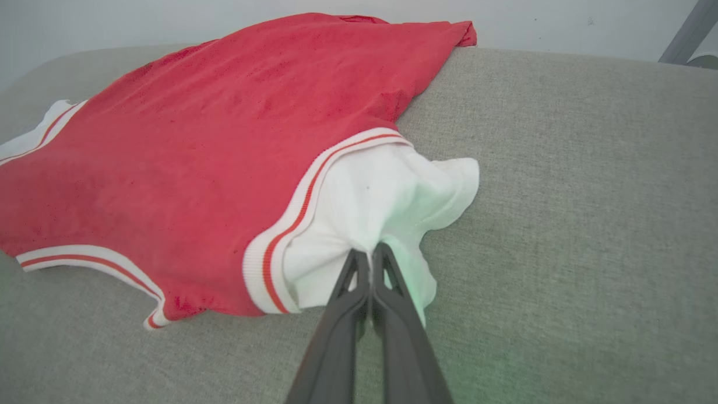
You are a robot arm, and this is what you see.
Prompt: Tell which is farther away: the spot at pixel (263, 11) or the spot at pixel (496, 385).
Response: My answer is the spot at pixel (263, 11).

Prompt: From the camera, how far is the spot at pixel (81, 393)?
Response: Looks like 165 mm.

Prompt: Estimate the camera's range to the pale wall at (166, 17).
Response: Estimated at 517 mm.

